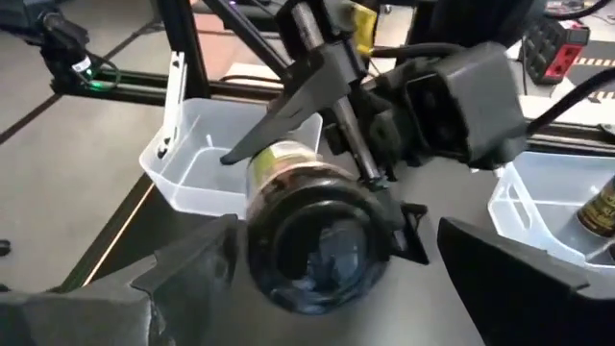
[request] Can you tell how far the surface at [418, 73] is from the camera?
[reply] 16.6cm
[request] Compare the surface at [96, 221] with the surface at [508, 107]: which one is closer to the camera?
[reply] the surface at [508, 107]
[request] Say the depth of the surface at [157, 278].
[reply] 6.3cm
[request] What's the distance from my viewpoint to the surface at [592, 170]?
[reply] 39.3cm
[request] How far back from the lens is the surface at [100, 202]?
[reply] 149.1cm
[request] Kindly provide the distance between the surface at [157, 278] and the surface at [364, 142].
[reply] 15.6cm
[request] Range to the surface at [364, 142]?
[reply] 19.8cm
